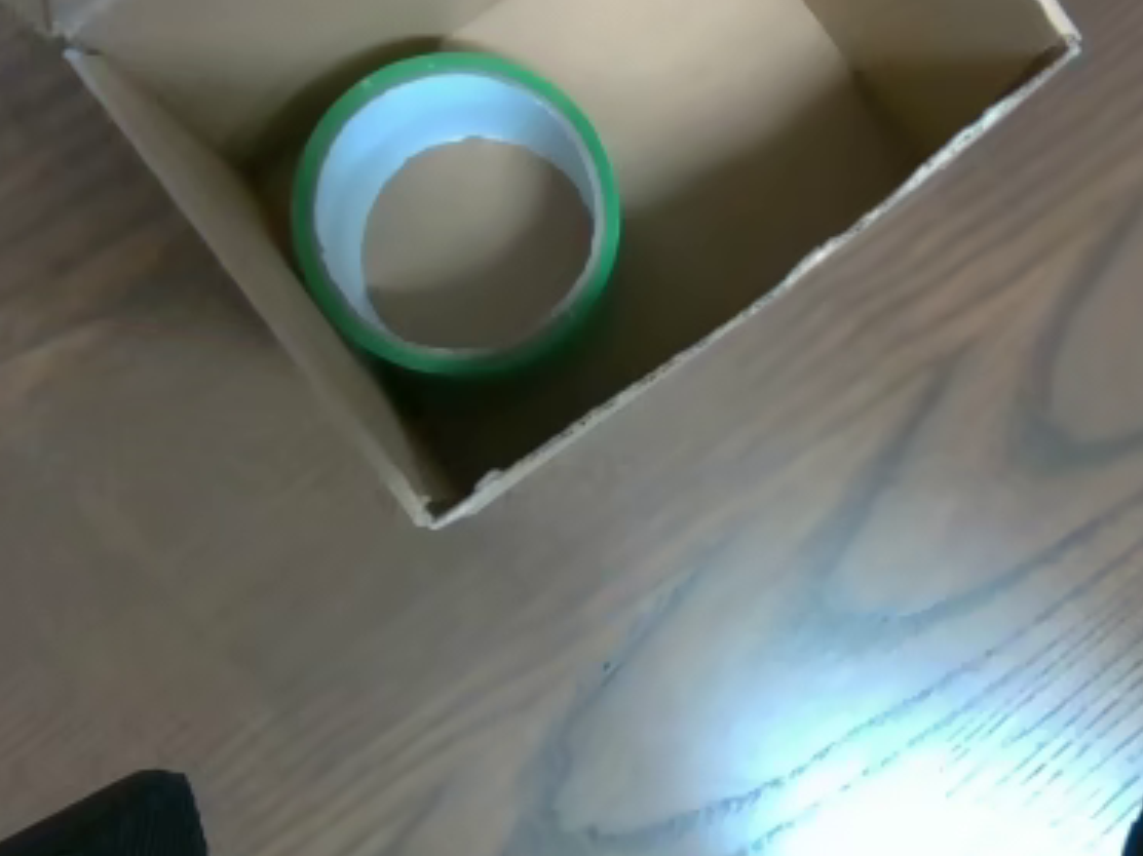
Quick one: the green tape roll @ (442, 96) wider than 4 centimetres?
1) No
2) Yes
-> 2
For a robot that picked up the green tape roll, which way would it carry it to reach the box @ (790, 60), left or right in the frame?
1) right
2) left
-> 1
